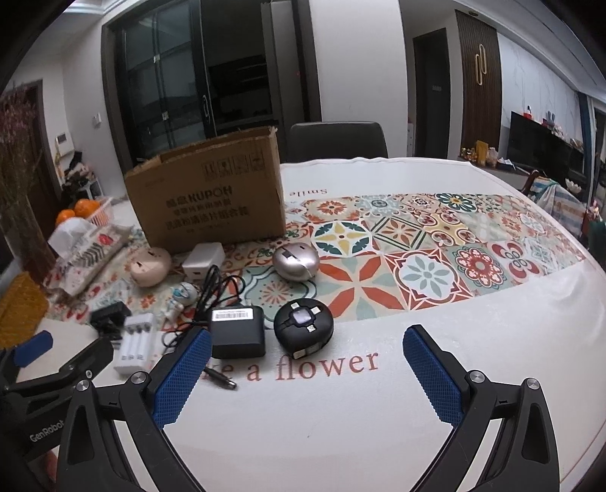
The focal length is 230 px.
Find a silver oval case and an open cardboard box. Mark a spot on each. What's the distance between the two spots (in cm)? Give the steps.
Silver oval case: pixel (295, 259), depth ~ 25.3 cm
Open cardboard box: pixel (208, 193), depth ~ 28.1 cm
Gap across the image ~ 14.7 cm
Depth gap = 28.1 - 25.3 = 2.8 cm
Distance = sqrt(gap across the image**2 + depth gap**2) = sqrt(14.7**2 + 2.8**2) = 15.0 cm
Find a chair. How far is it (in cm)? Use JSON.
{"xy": [336, 139], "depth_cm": 77.9}
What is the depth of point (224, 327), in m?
0.187
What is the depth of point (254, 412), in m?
0.153
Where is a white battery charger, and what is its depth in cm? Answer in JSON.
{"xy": [134, 342], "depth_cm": 19.8}
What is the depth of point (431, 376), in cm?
7.6
